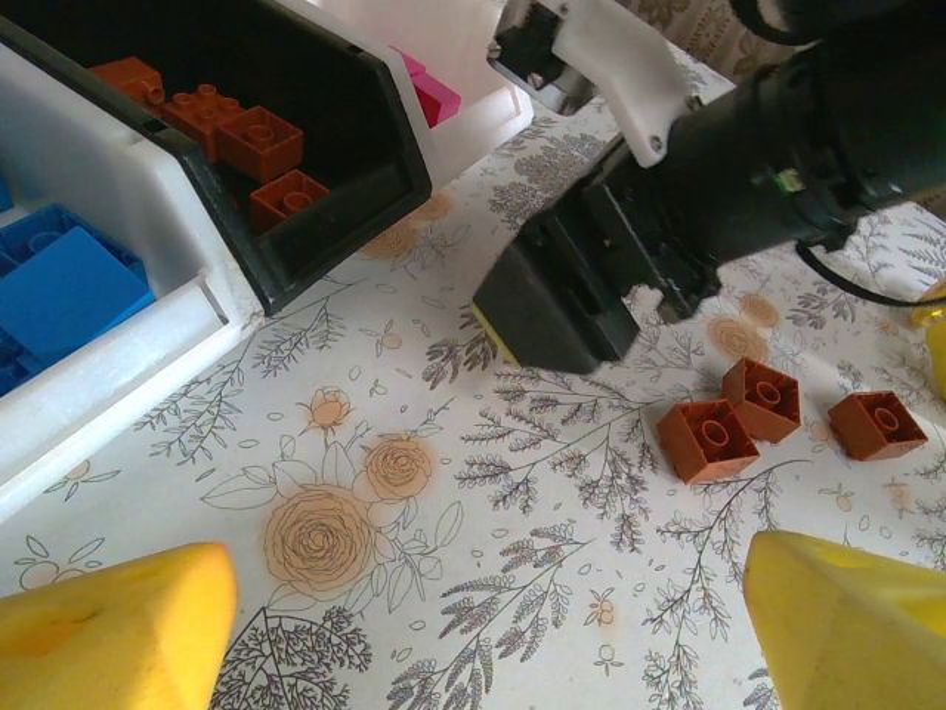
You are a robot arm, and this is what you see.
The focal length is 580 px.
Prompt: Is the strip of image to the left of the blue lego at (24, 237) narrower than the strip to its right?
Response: yes

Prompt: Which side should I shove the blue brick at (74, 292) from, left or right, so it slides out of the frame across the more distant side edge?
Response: left

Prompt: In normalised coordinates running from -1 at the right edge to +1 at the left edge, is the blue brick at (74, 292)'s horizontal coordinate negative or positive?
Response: positive

